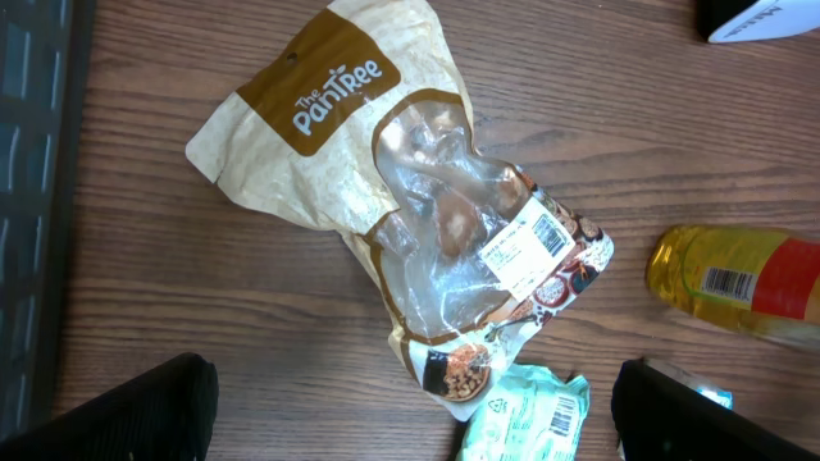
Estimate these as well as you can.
If the image is read out row by row starting from the top, is the yellow bottle at pixel (736, 274) reached after the mint-green pack?
No.
If I crop the image to keep only what lies left of the gripper, will the mint-green pack still be in the crop?
No.
Sweeping across the image from its left edge, which of the yellow bottle at pixel (736, 274) or the mint-green pack would the gripper draw level with first?
The mint-green pack.
In the camera's view, would moving the gripper a little to the right bring it sideways nearer to the yellow bottle at pixel (736, 274)?
Yes.
Reading the image from its top edge downward, does the mint-green pack come before the yellow bottle at pixel (736, 274)?
No.
